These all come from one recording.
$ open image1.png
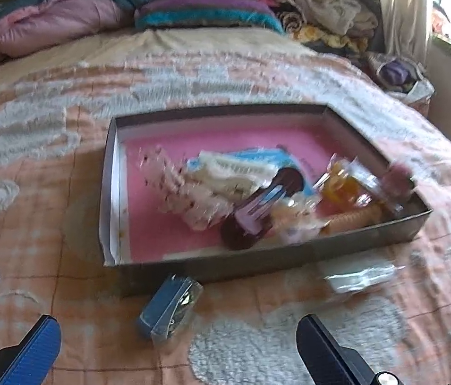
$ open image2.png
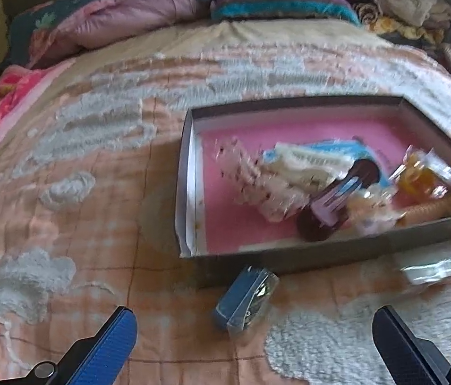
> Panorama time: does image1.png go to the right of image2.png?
yes
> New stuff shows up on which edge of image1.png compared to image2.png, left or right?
right
